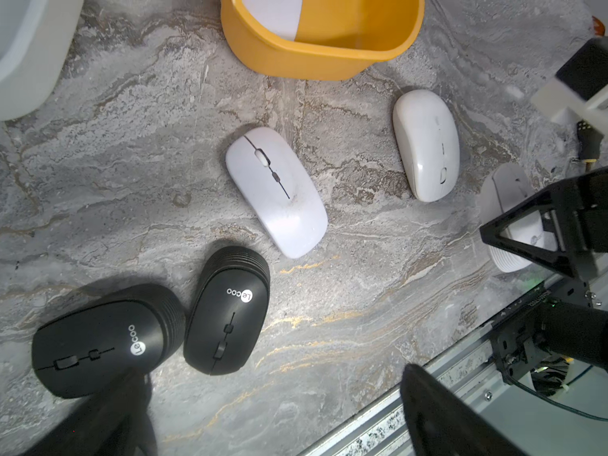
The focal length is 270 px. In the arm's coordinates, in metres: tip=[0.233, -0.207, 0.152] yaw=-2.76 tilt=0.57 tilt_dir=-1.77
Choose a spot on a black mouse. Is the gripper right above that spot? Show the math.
Black mouse: pixel (228, 314)
Going straight down, the gripper lands at: (225, 303)
Error right in the image ≈ 0.002 m
Error up in the image ≈ -0.007 m
Image right, in the arm's axes = (cos(yaw), sin(yaw)) = (cos(-2.76), sin(-2.76)) = (-0.928, -0.372)
Image up, in the arm's axes = (-sin(yaw), cos(yaw)) = (0.372, -0.928)
Move = error right × image right + error up × image up = 0.002 × (-0.928, -0.372) + (-0.007) × (0.372, -0.928) = (-0.004, 0.006) m
New position = tip + move = (0.233, -0.207) + (-0.004, 0.006) = (0.229, -0.201) m
Length of the move = √((-0.004)² + 0.006²) = 0.007 m
Lined up (within 0.02 m)? 0.007 < 0.02, so yes
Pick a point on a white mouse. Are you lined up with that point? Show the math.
White mouse: pixel (268, 173)
Going straight down, the gripper lands at: (225, 303)
Error right in the image ≈ 0.036 m
Error up in the image ≈ 0.094 m
Image right, in the arm's axes = (cos(yaw), sin(yaw)) = (cos(-2.76), sin(-2.76)) = (-0.928, -0.372)
Image up, in the arm's axes = (-sin(yaw), cos(yaw)) = (0.372, -0.928)
Move = error right × image right + error up × image up = 0.036 × (-0.928, -0.372) + 0.094 × (0.372, -0.928) = (0.002, -0.101) m
New position = tip + move = (0.233, -0.207) + (0.002, -0.101) = (0.235, -0.308) m
Length of the move = √(0.002² + (-0.101)²) = 0.101 m
Lined up (within 0.02 m)? 0.101 ≥ 0.02, so no
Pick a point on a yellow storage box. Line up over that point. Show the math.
Yellow storage box: pixel (351, 34)
Going straight down, the gripper lands at: (225, 303)
Error right in the image ≈ 0.128 m
Error up in the image ≈ 0.234 m
Image right, in the arm's axes = (cos(yaw), sin(yaw)) = (cos(-2.76), sin(-2.76)) = (-0.928, -0.372)
Image up, in the arm's axes = (-sin(yaw), cos(yaw)) = (0.372, -0.928)
Move = error right × image right + error up × image up = 0.128 × (-0.928, -0.372) + 0.234 × (0.372, -0.928) = (-0.032, -0.265) m
New position = tip + move = (0.233, -0.207) + (-0.032, -0.265) = (0.201, -0.472) m
Length of the move = √((-0.032)² + (-0.265)²) = 0.267 m
Lined up already (within 0.02 m)? 0.267 ≥ 0.02, so no
